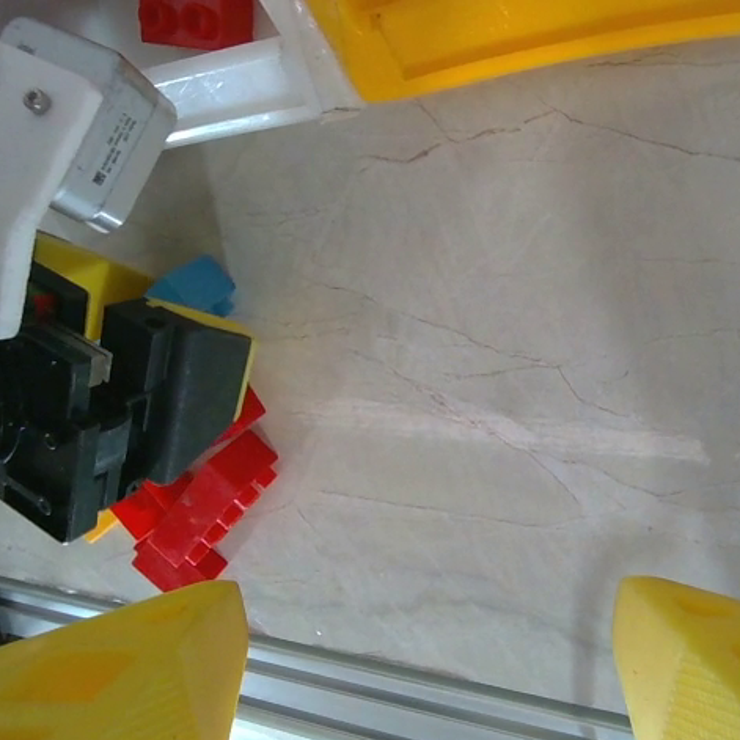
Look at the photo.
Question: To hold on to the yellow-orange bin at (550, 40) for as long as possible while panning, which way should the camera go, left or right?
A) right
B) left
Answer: A)

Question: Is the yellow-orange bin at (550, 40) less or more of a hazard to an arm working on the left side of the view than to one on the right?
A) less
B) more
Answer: A)

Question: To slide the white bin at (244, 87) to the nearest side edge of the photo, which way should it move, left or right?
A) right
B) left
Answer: B)

